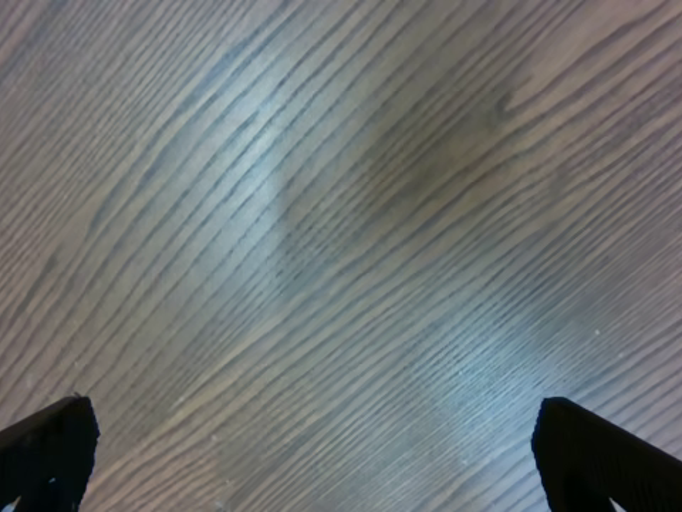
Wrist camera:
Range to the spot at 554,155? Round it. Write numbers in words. Ten inches
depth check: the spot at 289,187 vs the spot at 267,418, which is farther The spot at 267,418
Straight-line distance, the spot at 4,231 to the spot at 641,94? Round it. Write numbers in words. Fourteen inches
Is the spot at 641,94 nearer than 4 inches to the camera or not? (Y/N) N
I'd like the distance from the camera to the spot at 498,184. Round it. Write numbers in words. Ten inches
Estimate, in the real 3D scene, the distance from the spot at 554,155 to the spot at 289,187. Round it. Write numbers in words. Six inches
